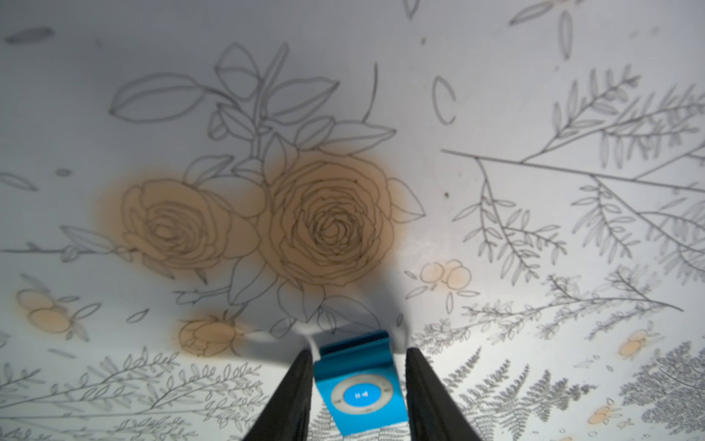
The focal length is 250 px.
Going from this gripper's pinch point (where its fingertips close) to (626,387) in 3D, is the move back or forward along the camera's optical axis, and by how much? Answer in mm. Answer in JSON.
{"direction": "forward", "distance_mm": 36}

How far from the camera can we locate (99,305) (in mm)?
75

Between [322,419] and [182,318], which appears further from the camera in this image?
[322,419]

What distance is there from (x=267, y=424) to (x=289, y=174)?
0.06 meters

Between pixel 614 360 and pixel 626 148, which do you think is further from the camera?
pixel 614 360

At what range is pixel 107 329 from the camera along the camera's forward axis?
0.08 m

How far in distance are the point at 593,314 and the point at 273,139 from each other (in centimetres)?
13.7

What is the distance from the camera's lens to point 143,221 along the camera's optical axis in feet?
0.21

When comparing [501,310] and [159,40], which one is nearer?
[159,40]

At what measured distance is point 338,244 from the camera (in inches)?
2.95

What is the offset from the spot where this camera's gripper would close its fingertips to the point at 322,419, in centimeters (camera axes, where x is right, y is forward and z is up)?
(-1.5, 1.8, -3.6)

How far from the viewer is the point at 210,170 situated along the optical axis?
0.06 m

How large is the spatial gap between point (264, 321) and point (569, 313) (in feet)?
0.39

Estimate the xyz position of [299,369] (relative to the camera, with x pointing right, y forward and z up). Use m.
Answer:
(-0.018, 0.080, -0.046)

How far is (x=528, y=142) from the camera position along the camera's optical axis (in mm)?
68

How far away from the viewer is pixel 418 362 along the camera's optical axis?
3.19 inches

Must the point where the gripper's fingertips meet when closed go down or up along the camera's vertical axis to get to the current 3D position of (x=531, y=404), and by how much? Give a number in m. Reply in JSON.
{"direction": "down", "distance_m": 0.040}

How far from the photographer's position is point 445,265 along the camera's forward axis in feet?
0.27

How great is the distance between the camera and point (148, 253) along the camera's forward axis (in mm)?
70

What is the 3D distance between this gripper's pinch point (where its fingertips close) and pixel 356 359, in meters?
0.01

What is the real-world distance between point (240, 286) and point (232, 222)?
2.1 cm

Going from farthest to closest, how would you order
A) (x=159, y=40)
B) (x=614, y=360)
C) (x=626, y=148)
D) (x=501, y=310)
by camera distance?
(x=614, y=360) → (x=501, y=310) → (x=626, y=148) → (x=159, y=40)

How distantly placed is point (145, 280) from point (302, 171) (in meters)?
0.06

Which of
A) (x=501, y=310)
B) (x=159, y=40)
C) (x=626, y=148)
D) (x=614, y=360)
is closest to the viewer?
(x=159, y=40)

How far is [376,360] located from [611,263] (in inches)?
3.63

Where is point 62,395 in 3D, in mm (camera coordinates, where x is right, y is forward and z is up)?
(-106, 89, -60)

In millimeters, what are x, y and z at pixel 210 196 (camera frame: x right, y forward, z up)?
(-38, 65, 5)
